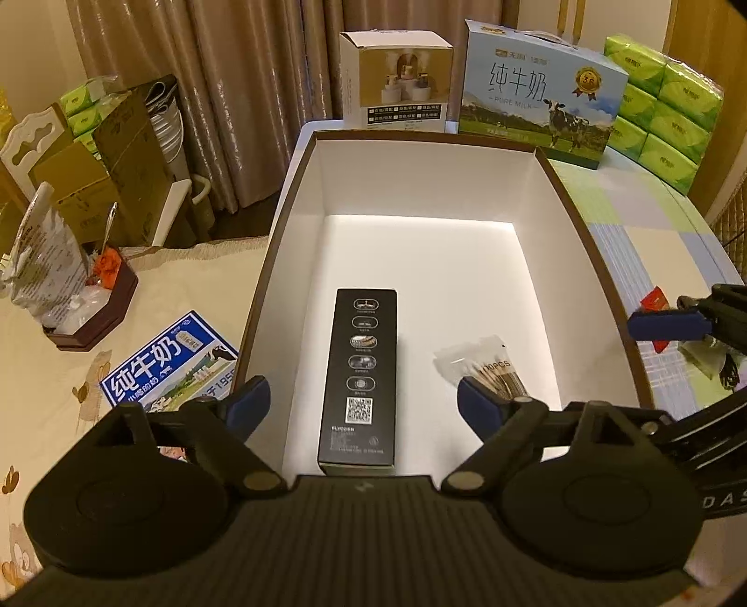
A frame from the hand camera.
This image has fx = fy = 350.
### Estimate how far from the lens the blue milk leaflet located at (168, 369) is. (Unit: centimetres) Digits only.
47.8

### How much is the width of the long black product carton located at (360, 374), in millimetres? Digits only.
43

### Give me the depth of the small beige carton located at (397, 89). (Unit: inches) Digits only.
15.8

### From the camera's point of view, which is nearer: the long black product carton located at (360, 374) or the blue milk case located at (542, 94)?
long black product carton

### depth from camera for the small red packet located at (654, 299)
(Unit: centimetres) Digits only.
29.7

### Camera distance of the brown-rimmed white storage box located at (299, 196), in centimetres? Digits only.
29.0

